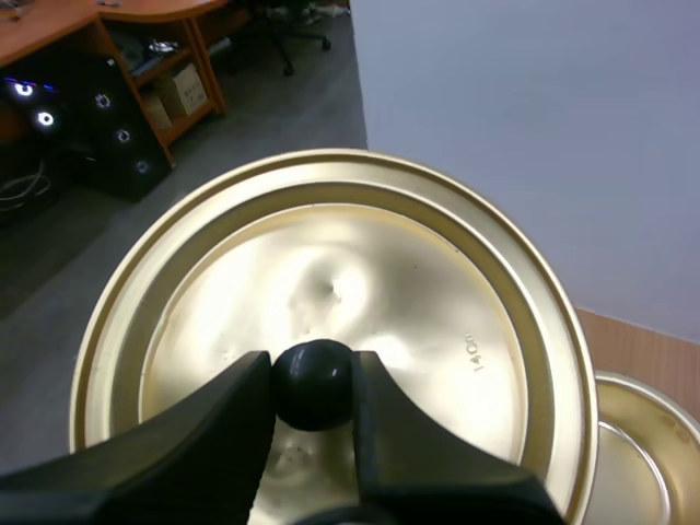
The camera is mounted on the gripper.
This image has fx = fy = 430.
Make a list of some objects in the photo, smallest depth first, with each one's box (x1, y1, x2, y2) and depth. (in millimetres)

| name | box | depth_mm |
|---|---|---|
| wooden desk | [576, 310, 700, 421] | 470 |
| black computer tower | [2, 47, 171, 200] | 1717 |
| cardboard box | [142, 92, 172, 129] | 2144 |
| cardboard box | [154, 63, 207, 119] | 2181 |
| black office chair | [230, 0, 331, 77] | 3041 |

